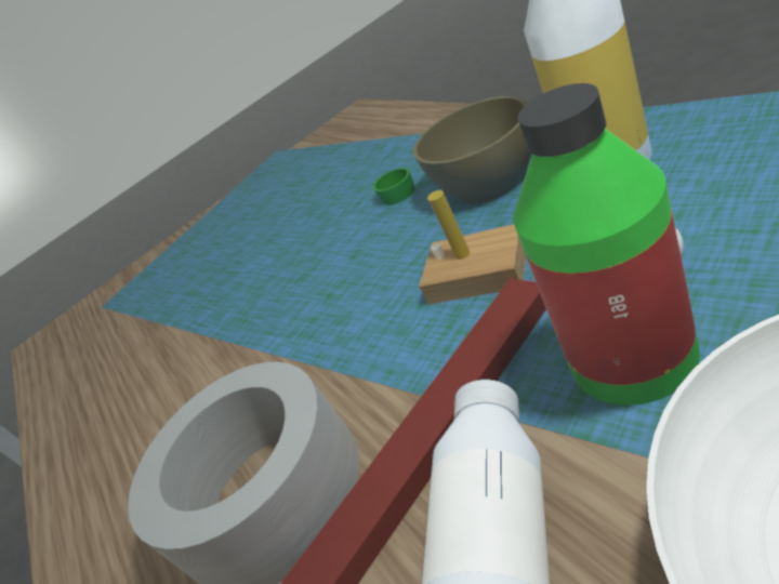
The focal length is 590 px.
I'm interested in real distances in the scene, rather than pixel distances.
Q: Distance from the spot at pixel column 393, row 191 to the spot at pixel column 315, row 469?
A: 12 in
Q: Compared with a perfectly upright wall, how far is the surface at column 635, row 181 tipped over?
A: 32°
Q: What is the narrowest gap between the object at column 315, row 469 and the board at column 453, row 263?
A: 4 in
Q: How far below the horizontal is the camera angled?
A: 33°
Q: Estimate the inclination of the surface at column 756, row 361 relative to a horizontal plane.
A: 70°
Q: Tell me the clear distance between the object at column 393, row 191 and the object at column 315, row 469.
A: 9 in
